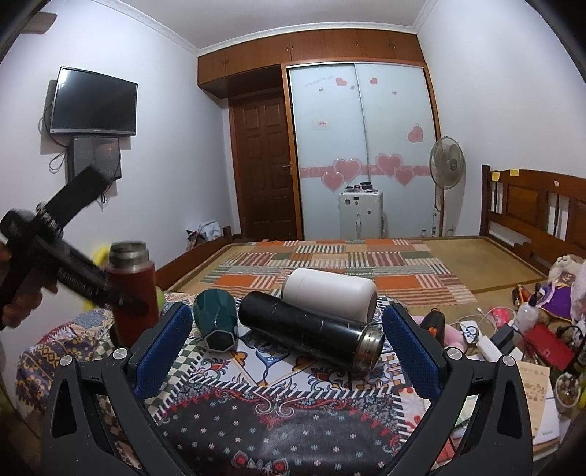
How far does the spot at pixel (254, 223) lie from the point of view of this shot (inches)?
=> 120.5
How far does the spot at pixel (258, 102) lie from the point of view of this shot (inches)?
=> 100.5
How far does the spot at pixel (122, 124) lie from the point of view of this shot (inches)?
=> 41.6
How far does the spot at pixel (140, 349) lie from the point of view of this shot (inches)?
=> 2.7
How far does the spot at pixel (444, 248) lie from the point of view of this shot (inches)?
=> 43.0
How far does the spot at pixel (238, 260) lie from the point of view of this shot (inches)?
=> 48.8
